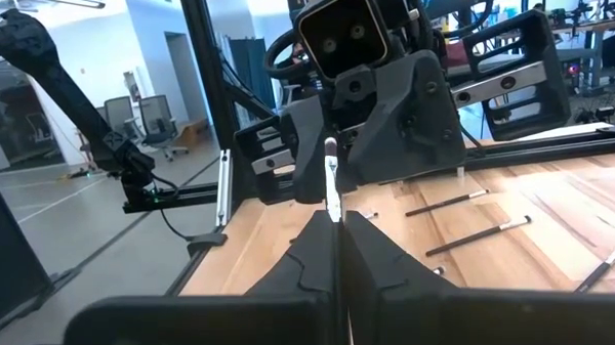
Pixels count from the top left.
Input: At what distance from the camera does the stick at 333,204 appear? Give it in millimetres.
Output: About 108 mm.
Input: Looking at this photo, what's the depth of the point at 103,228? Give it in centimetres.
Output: About 281.1 cm.
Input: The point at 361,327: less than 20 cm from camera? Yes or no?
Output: Yes.
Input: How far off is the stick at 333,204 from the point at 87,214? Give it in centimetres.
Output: About 380.2 cm.
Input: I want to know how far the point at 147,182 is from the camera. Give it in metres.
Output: About 0.707 m.
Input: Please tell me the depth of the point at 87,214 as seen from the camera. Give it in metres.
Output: About 3.208 m.
